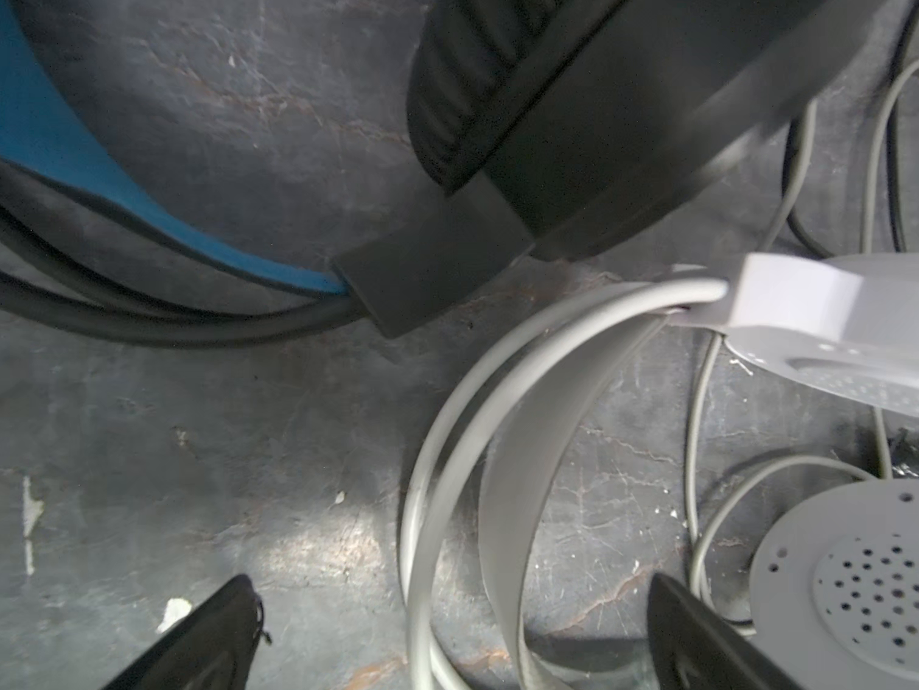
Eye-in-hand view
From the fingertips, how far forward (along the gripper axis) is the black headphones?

~1.1 cm

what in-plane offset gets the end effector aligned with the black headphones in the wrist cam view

right 2.1 cm / up 9.3 cm

